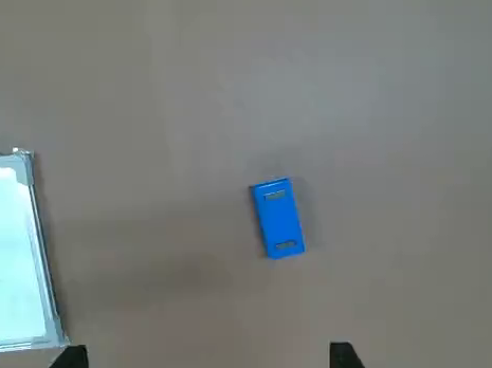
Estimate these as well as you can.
Prompt: For a straight-on approach to the blue eraser, what lateral and vertical repositioning does the gripper need first, in meters?
Response: 0.058 right; 0.016 up

Prompt: How far must the jaws travel forward to reach the level of the blue eraser, in meters? Just the number.
Response: 0.417

